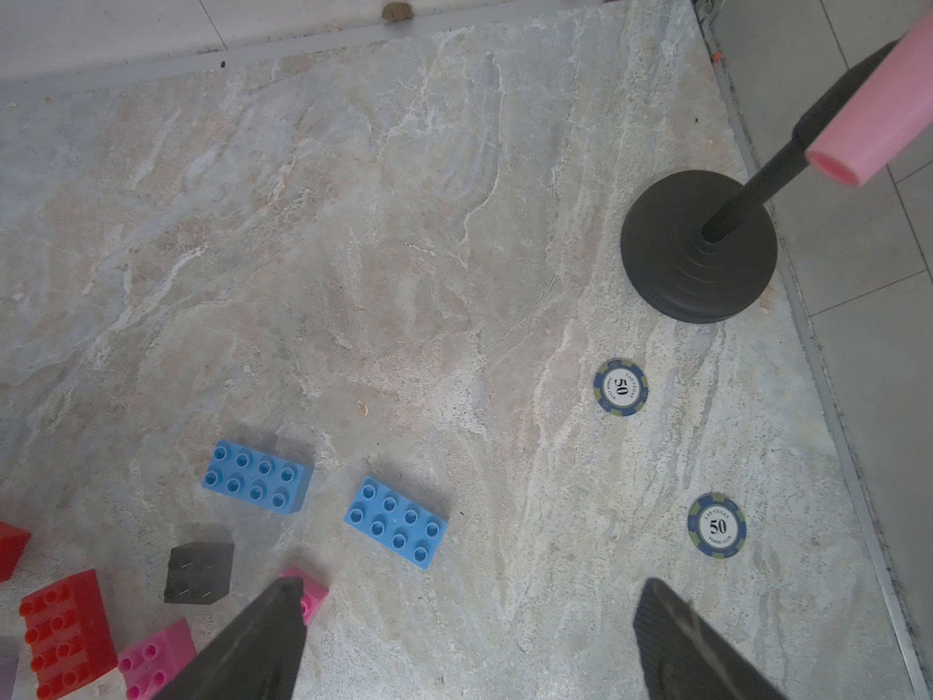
Q1. How big is one of the blue bricks along its longest side in cm? A rough figure will do.
A1. 6 cm

Q2. How far from the camera would you say the black round-based stand is in cm? A rough figure will do.
A2. 29 cm

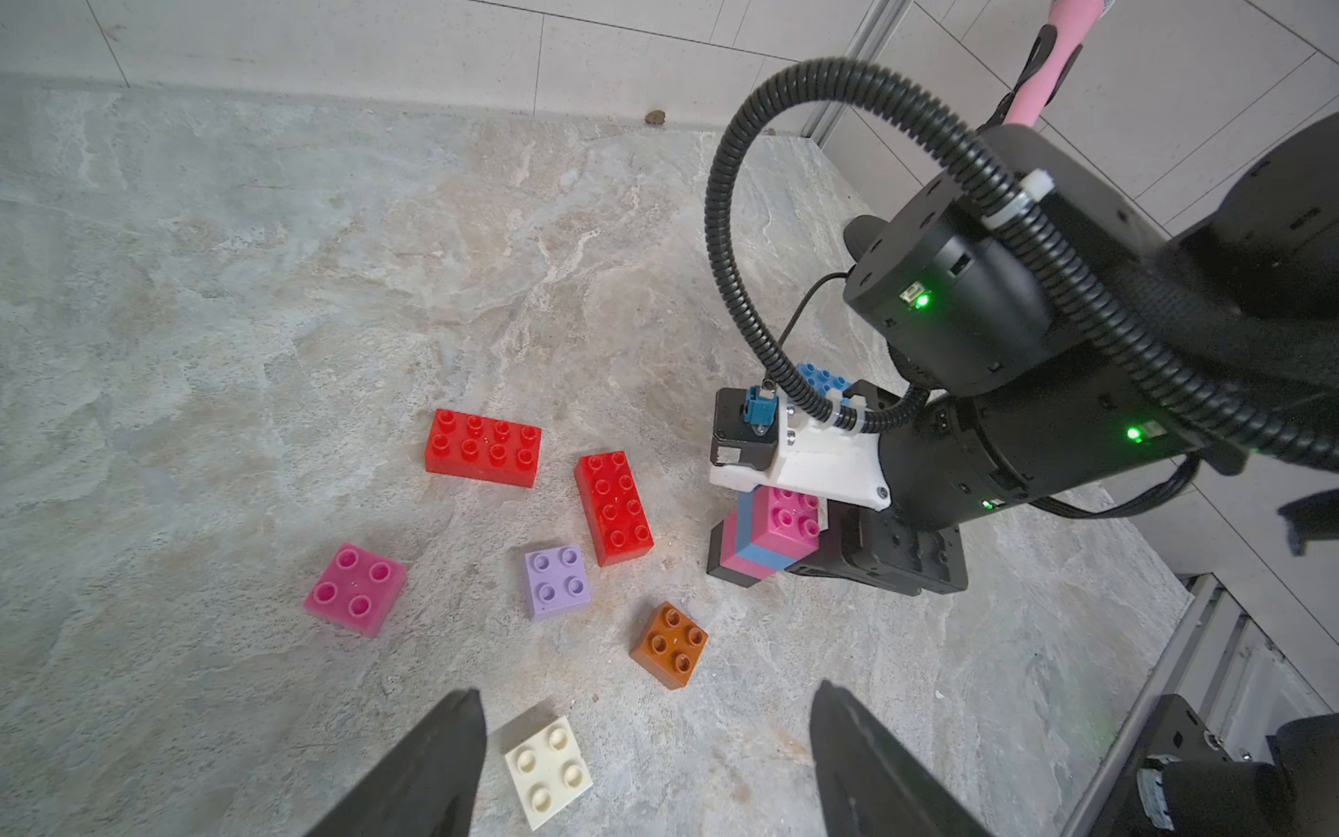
Q3. How far from the camera would you say the lilac brick at (556, 580) is in cm? A rough figure will do.
A3. 25 cm

